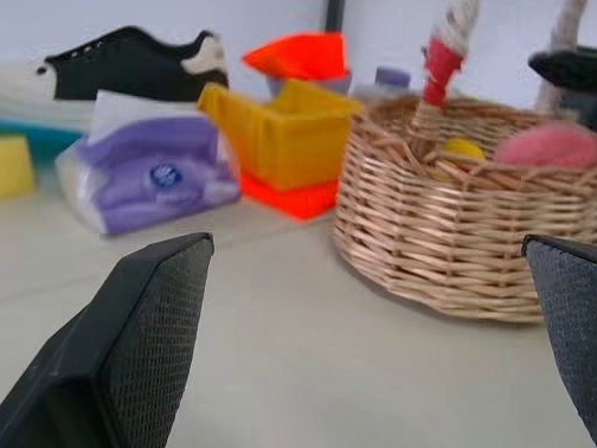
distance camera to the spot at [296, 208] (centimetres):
41.9
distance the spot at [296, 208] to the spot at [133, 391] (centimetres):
35.5
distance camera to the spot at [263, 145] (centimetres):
43.0
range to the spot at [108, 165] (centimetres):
35.4
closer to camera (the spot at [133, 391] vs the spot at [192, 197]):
spot at [133, 391]
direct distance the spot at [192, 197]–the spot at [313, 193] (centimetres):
11.4
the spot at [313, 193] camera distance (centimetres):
44.4
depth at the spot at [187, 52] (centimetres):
53.6
